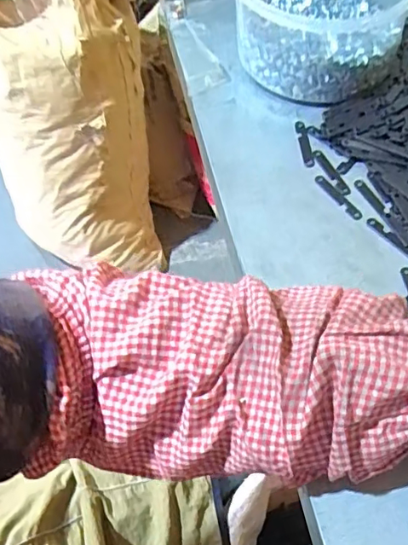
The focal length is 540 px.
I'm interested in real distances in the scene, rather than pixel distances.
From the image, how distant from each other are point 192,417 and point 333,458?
76mm

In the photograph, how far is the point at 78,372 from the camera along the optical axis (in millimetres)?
280

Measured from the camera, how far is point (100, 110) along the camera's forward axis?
122.8cm

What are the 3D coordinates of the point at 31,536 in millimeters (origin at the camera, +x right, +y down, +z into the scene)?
(-148, 227, 435)

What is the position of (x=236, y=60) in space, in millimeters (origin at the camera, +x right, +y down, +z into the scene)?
(34, -174, 544)

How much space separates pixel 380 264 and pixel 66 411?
24.4 cm

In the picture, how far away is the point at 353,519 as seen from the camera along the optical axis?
0.274 metres

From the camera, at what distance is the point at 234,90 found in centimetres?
53.2

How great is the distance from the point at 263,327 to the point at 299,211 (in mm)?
180

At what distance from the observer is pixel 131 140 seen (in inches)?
50.82

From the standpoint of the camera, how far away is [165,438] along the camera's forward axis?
0.935 feet

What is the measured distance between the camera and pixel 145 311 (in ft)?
0.943

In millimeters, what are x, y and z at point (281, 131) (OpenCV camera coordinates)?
(67, -106, 485)

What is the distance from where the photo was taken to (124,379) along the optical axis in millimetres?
278

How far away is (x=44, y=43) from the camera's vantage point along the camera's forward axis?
1.144 m

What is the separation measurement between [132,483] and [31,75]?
86.0 cm
